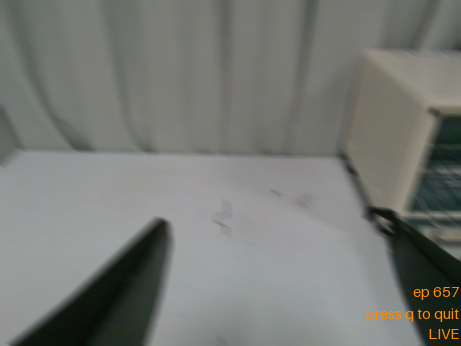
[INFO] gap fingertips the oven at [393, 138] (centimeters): 34
